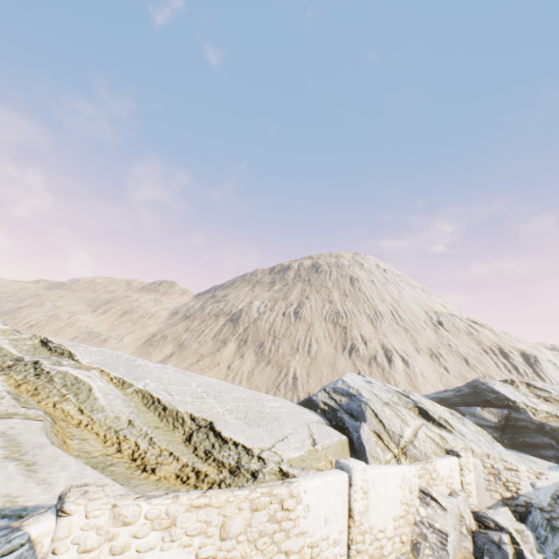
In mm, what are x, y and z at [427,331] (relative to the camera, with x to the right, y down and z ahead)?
(29530, 10366, 55750)

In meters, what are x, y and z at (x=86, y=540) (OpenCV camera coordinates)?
(-2.85, 3.86, 4.13)

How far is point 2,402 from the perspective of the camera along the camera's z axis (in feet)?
24.8

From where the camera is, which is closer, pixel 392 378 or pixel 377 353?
pixel 392 378

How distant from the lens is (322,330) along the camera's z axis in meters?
53.4

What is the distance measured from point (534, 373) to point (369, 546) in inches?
2110

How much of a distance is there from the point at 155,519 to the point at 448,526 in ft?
29.7

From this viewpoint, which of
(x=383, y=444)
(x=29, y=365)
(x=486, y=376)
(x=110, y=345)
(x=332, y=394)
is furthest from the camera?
(x=110, y=345)

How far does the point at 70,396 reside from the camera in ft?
29.6

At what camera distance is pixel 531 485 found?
34.7 feet

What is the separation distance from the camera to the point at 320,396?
51.4ft

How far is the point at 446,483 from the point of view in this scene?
10148mm

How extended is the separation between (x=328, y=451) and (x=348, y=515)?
4.00m

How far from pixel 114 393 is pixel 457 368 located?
50437mm

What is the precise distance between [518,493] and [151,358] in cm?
5069

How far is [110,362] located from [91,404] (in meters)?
2.42

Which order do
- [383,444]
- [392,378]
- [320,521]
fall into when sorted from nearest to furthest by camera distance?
[320,521] → [383,444] → [392,378]

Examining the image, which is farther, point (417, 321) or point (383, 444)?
point (417, 321)

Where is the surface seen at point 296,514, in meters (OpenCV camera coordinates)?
(0.39, 5.38, 6.39)

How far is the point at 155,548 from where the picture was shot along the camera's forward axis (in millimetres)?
4719

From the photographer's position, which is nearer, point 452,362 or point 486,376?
point 486,376

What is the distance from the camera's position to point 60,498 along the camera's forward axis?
4.32 meters

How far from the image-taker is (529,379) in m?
43.0
